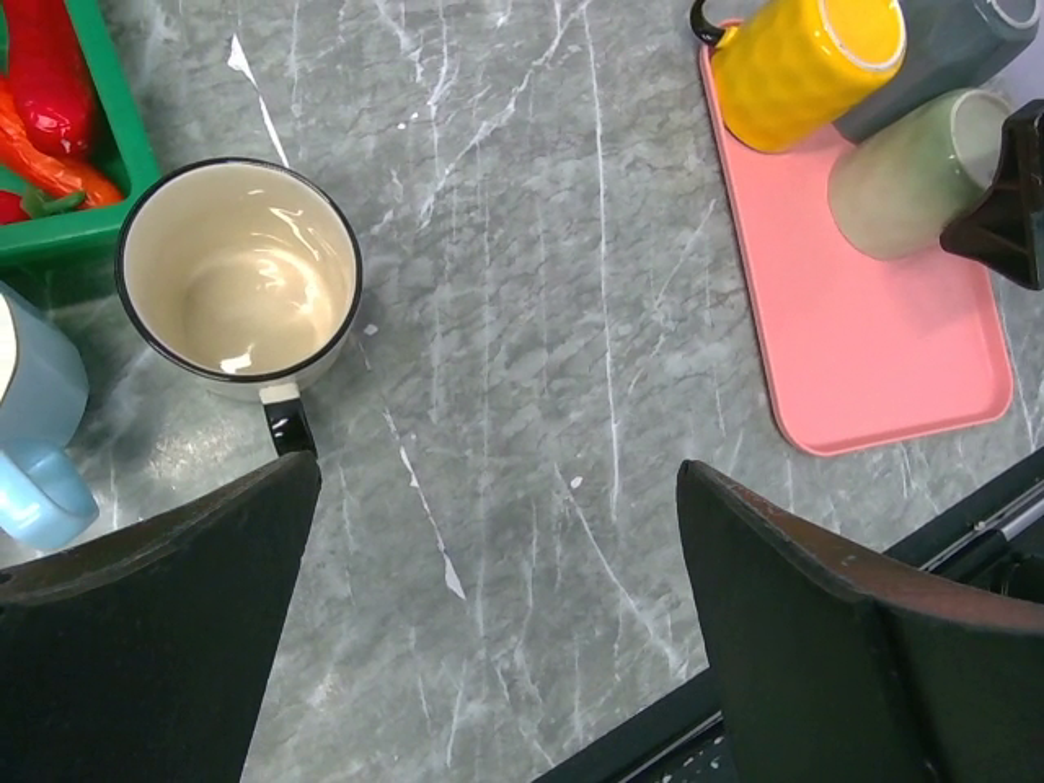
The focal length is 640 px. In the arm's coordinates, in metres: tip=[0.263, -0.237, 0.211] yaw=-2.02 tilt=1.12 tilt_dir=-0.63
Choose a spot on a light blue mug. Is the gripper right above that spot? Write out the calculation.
Light blue mug: at (49, 506)
Spot straight below the gripper: (381, 500)
Gap right in the image ~ -0.118 m
Gap up in the image ~ -0.008 m
Image right, in the arm's axes = (cos(yaw), sin(yaw)) = (cos(-2.02), sin(-2.02)) = (-0.434, -0.901)
Image up, in the arm's axes = (-sin(yaw), cos(yaw)) = (0.901, -0.434)
Move = gap right * image right + gap up * image up = -0.118 * (-0.434, -0.901) + (-0.008) * (0.901, -0.434) = (0.044, 0.110) m
Goal = tip + move = (0.263, -0.237) + (0.044, 0.110) = (0.307, -0.127) m
Distance to move = sqrt(0.044**2 + 0.110**2) = 0.118 m
Lined up (within 0.02 m)? 0.118 >= 0.02, so no
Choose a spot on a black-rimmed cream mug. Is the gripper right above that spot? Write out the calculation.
Black-rimmed cream mug: at (237, 256)
Spot straight below the gripper: (381, 500)
Gap right in the image ~ -0.080 m
Gap up in the image ~ 0.118 m
Image right, in the arm's axes = (cos(yaw), sin(yaw)) = (cos(-2.02), sin(-2.02)) = (-0.434, -0.901)
Image up, in the arm's axes = (-sin(yaw), cos(yaw)) = (0.901, -0.434)
Move = gap right * image right + gap up * image up = -0.080 * (-0.434, -0.901) + 0.118 * (0.901, -0.434) = (0.141, 0.021) m
Goal = tip + move = (0.263, -0.237) + (0.141, 0.021) = (0.404, -0.216) m
Distance to move = sqrt(0.141**2 + 0.021**2) = 0.143 m
Lined up (within 0.02 m)? 0.143 >= 0.02, so no
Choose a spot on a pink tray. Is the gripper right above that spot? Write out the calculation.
Pink tray: at (886, 351)
Spot straight below the gripper: (381, 500)
Gap right in the image ~ 0.349 m
Gap up in the image ~ 0.113 m
Image right, in the arm's axes = (cos(yaw), sin(yaw)) = (cos(-2.02), sin(-2.02)) = (-0.434, -0.901)
Image up, in the arm's axes = (-sin(yaw), cos(yaw)) = (0.901, -0.434)
Move = gap right * image right + gap up * image up = 0.349 * (-0.434, -0.901) + 0.113 * (0.901, -0.434) = (-0.050, -0.363) m
Goal = tip + move = (0.263, -0.237) + (-0.050, -0.363) = (0.213, -0.600) m
Distance to move = sqrt((-0.050)**2 + (-0.363)**2) = 0.366 m
Lined up (within 0.02 m)? 0.366 >= 0.02, so no
